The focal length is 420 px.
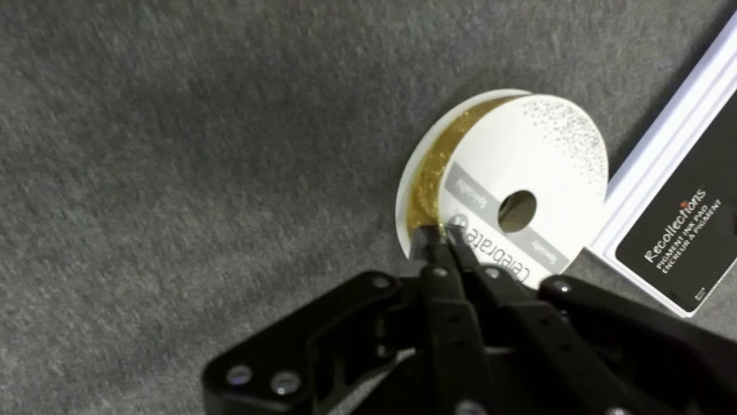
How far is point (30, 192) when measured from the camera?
147mm

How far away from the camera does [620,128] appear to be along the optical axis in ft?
0.726

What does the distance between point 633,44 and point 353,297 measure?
192 mm

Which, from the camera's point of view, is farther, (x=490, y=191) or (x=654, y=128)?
(x=654, y=128)

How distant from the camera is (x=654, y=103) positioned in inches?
8.76

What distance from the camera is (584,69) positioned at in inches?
7.91

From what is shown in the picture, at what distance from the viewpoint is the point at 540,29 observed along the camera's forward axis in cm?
18.6

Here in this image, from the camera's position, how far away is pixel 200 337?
188 millimetres

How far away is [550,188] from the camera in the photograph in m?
0.182

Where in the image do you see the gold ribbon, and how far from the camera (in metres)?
(430,176), 0.171 metres

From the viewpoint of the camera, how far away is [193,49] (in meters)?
0.147

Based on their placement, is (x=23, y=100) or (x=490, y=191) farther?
(x=490, y=191)

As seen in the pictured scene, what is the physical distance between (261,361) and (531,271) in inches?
5.53

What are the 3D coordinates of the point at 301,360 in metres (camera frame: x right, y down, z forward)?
(-0.014, 0.032, 0.089)

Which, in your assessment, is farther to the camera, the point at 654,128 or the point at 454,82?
the point at 654,128

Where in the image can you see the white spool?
[507, 172]

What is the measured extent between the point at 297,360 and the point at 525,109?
0.432 feet

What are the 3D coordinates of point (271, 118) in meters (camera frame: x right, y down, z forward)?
(-0.037, -0.035, 0.164)

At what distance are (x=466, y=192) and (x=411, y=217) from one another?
2.6cm
